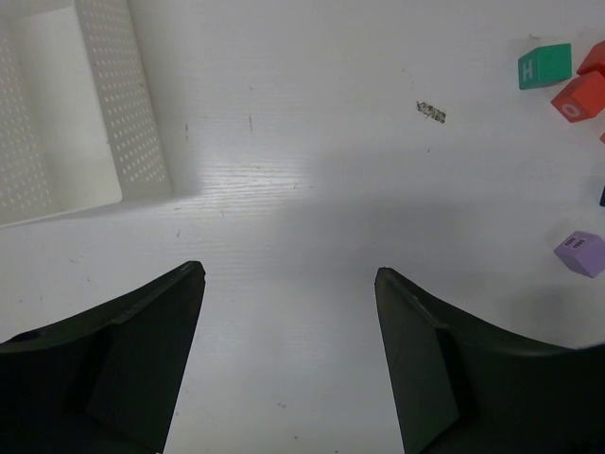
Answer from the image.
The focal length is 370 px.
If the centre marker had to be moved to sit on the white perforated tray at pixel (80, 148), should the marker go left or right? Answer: Left
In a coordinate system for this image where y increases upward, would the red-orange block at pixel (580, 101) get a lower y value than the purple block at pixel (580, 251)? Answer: No
